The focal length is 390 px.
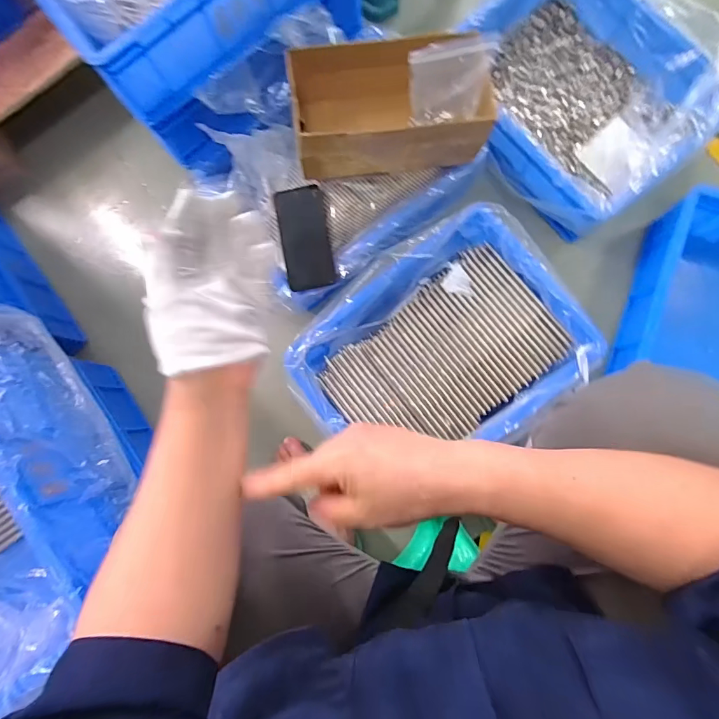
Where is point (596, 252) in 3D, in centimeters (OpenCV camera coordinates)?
(42.3, -19.0, 70.4)

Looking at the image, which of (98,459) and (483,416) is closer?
(98,459)

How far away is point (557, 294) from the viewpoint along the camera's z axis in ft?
1.96

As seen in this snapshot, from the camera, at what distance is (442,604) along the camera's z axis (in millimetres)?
318

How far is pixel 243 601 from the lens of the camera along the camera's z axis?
314 millimetres

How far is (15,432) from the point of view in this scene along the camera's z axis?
46.5 centimetres

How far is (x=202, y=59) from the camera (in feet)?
1.82

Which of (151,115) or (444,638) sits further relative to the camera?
(151,115)

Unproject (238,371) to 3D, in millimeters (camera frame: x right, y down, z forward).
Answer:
(-89, 9, 291)

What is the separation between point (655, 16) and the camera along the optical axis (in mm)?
645

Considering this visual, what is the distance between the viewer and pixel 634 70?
0.71m

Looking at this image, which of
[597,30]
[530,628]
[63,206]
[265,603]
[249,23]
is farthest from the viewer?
[63,206]

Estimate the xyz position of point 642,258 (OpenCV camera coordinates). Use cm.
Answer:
(49.9, -17.8, 69.7)

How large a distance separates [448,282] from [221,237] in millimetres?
403

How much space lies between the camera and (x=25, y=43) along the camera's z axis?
0.75 m

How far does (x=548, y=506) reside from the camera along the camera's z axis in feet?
0.77

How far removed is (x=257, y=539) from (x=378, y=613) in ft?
0.43

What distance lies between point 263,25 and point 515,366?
2.067 ft

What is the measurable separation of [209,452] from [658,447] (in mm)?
361

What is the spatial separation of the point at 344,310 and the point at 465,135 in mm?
319

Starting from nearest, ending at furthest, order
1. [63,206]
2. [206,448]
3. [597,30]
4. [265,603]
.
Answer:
1. [206,448]
2. [265,603]
3. [597,30]
4. [63,206]

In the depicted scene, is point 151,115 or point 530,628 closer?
point 530,628

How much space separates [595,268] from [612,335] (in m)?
0.12
